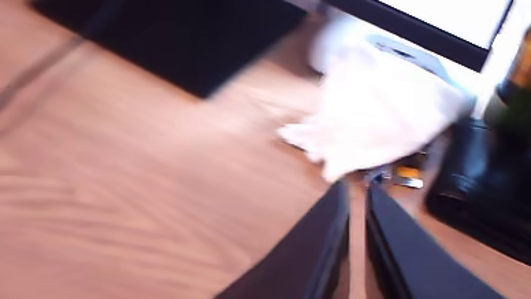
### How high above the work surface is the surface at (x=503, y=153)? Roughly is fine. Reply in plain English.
It's 23 mm up.

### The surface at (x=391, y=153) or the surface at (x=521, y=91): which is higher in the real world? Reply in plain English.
The surface at (x=521, y=91) is higher.

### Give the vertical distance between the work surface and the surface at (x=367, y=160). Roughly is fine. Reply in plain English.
It's 16 mm up.

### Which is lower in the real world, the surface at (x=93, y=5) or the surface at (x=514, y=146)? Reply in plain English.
The surface at (x=93, y=5) is lower.

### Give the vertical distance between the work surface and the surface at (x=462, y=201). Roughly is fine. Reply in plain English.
It's 20 mm up.

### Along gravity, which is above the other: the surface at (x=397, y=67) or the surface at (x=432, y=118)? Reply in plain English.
The surface at (x=397, y=67) is higher.

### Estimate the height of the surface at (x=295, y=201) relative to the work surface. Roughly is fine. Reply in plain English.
Its height is 0 mm.

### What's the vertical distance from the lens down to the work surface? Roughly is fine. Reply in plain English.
The camera is at 330 mm.

